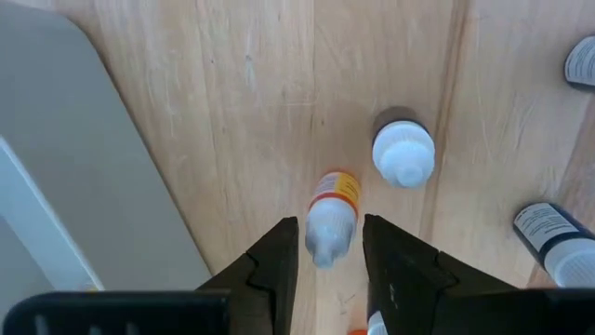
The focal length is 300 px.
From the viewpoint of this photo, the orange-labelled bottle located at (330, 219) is 0.096m away.
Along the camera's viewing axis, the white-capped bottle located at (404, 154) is 0.080m out.
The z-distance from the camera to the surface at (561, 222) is 0.102m.
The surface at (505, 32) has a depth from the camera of 0.097m.
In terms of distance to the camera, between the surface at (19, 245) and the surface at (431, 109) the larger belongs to the surface at (19, 245).
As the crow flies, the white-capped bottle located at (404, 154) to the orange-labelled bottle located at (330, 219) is 0.031m.
